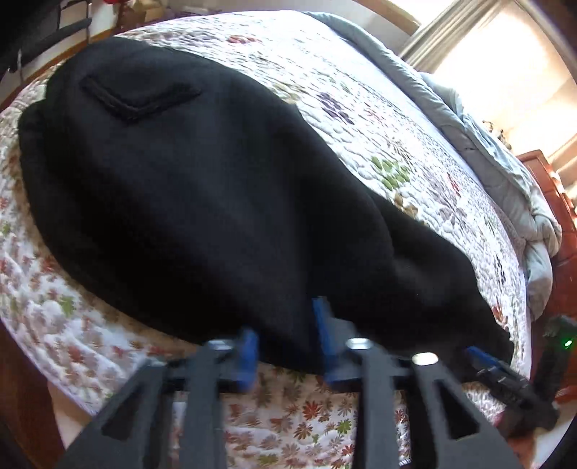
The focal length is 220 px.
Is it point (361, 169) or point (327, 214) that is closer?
point (327, 214)

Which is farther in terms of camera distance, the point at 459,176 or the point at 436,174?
the point at 459,176

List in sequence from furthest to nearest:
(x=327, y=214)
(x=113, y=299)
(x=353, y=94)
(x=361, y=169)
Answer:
(x=353, y=94)
(x=361, y=169)
(x=327, y=214)
(x=113, y=299)

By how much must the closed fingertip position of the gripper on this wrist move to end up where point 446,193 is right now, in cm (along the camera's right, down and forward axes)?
(31.7, -14.0, 22.1)

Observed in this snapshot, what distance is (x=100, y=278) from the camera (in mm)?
87

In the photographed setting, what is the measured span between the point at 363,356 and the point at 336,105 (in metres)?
0.35

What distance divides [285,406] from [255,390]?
0.89 inches

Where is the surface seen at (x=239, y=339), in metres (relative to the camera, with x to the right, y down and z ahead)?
(-0.019, 0.038, 0.082)

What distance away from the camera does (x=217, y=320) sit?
102mm

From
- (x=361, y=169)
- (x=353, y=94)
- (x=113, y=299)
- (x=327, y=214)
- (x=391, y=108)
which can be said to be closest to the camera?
(x=113, y=299)

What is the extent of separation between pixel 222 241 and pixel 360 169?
0.668 feet

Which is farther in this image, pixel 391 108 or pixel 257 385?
pixel 391 108

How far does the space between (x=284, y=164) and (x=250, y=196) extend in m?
0.03

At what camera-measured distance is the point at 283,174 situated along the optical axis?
131 mm

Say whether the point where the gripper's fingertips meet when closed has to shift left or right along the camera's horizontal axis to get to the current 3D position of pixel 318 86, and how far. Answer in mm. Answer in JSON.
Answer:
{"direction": "right", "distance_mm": 52}

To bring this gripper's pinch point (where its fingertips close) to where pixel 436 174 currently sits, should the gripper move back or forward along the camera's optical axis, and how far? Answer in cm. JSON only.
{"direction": "forward", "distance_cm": 25.0}

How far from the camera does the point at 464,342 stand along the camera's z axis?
0.16m

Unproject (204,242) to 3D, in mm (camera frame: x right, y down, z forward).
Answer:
(-37, -1, 94)

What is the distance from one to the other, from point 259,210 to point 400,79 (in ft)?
3.61

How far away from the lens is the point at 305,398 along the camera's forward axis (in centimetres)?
11.8

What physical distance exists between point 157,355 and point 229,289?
6.0cm

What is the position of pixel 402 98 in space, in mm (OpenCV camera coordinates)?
(469, -602, 665)

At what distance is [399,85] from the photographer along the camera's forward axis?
73.2cm

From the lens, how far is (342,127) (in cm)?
26.4

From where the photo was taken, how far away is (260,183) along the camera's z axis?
0.12 meters

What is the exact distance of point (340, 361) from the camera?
0.07 meters

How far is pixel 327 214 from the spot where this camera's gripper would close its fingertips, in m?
0.06
